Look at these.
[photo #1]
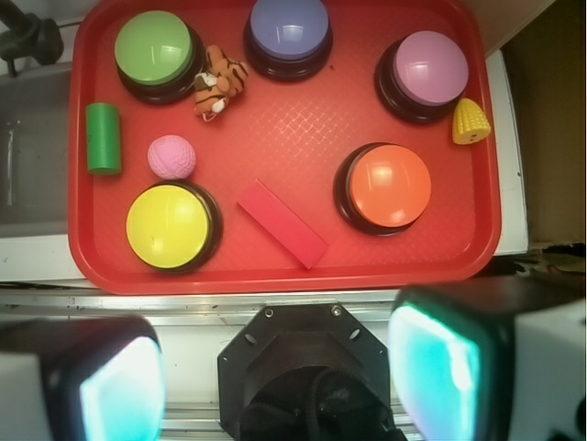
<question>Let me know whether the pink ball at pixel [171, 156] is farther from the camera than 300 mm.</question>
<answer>no</answer>
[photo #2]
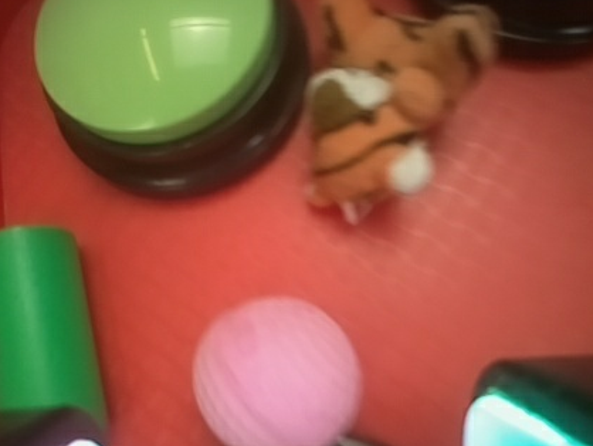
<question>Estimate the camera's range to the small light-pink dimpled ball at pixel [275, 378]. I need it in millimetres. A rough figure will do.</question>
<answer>104</answer>
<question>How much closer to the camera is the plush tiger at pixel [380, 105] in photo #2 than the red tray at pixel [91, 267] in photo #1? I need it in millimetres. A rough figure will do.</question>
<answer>158</answer>
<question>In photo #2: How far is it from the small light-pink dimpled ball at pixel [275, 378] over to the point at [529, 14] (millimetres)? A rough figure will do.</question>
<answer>130</answer>
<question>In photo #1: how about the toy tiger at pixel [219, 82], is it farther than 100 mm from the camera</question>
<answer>yes</answer>
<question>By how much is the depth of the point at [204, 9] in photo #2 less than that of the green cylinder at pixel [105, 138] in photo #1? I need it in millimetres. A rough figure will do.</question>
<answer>139</answer>
